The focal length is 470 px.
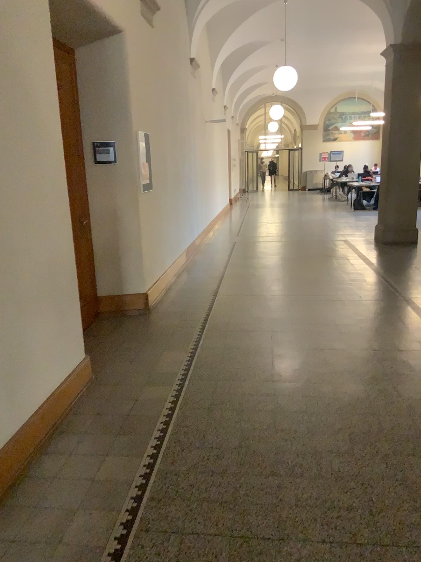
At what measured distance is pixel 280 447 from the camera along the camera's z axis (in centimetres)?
248

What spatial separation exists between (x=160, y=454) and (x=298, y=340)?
186 centimetres

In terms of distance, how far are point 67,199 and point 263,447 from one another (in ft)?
9.60

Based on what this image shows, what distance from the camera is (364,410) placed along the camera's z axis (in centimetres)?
282

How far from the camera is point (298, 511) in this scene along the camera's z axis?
2.04 m

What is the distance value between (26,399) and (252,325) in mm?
2380

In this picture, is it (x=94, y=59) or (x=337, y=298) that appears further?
(x=337, y=298)

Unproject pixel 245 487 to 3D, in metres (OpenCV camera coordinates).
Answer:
(0.17, 1.00, 2.19)

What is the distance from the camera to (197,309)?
4895 millimetres

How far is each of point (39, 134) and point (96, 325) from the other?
89.9 inches

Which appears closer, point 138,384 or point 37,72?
point 37,72

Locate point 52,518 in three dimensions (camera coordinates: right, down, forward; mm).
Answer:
(-683, 1058, 2031)

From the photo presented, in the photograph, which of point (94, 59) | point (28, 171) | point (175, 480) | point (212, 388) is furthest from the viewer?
point (94, 59)

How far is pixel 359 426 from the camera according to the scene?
8.74ft

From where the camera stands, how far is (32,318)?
248cm

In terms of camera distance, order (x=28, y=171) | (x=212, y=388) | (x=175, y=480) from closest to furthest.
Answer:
(x=175, y=480) → (x=28, y=171) → (x=212, y=388)

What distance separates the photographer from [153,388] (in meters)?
3.19

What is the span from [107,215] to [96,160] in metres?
0.53

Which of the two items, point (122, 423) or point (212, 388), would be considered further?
point (212, 388)

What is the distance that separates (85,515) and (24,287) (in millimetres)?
1125

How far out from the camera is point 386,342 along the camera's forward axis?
385 cm

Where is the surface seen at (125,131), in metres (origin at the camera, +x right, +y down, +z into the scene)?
(-0.81, -1.37, 4.48)

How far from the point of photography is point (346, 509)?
2.04 m
